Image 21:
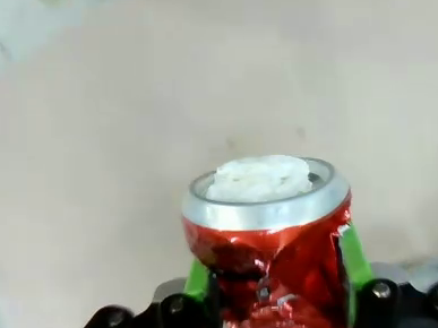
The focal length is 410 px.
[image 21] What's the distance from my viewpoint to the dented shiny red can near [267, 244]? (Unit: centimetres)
Somewhere near 10.8 centimeters.
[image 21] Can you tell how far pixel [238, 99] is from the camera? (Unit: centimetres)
I'd estimate 33.7 centimeters.
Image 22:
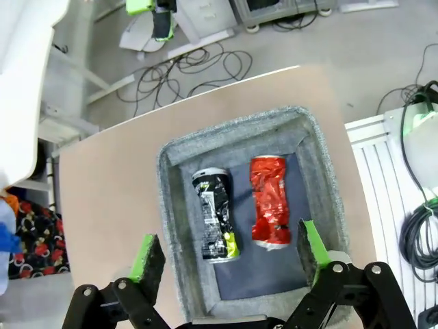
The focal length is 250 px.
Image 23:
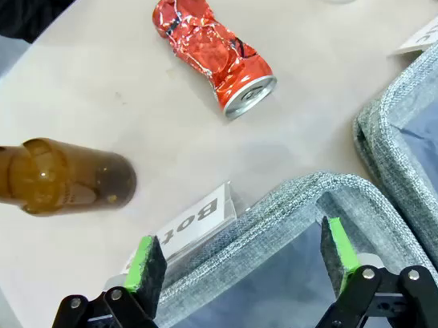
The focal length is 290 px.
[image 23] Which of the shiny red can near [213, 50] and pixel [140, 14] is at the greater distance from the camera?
The more distant is pixel [140, 14].
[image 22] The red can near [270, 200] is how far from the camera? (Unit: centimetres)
Roughly 32.6 centimeters.
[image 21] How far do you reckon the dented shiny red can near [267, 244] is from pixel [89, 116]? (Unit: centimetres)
Close to 28.7 centimeters.
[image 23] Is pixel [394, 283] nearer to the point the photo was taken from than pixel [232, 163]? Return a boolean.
true
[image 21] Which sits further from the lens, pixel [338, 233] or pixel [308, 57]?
The more distant is pixel [308, 57].
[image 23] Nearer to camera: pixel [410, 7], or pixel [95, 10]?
Pretty sure it's pixel [410, 7].
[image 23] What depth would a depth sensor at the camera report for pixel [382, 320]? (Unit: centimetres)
Around 21.3 centimeters.
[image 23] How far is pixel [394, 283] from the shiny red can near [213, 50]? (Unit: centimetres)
Estimated: 20.2 centimeters.
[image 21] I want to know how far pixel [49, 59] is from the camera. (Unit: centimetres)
It's roughly 35.8 centimeters from the lens.
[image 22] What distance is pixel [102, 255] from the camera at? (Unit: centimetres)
It's about 43.5 centimeters away.
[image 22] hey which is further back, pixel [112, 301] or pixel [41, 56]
It would be pixel [41, 56].
